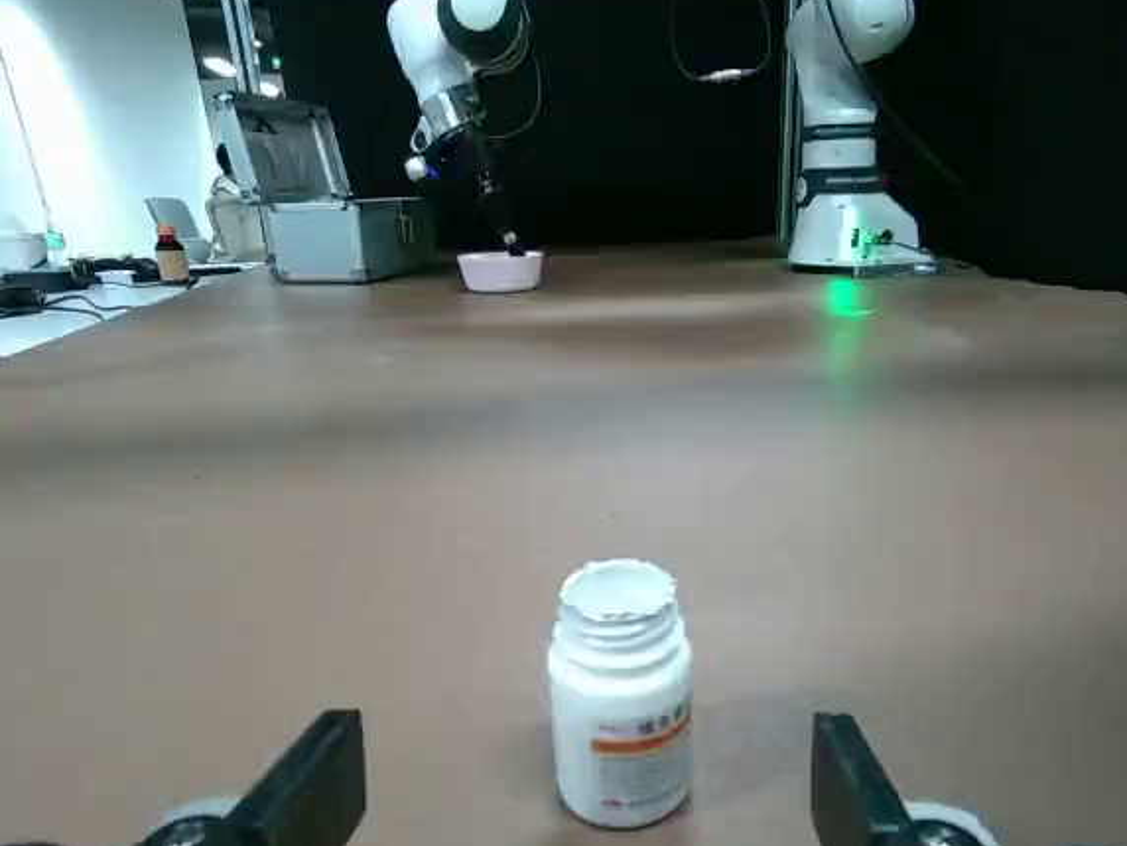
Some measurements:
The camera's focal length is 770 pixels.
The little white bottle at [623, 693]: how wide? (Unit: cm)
My estimate is 3.3 cm.
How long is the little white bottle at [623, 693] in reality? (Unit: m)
Maybe 0.063 m.
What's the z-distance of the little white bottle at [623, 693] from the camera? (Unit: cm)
The little white bottle at [623, 693] sits about 16.5 cm away.
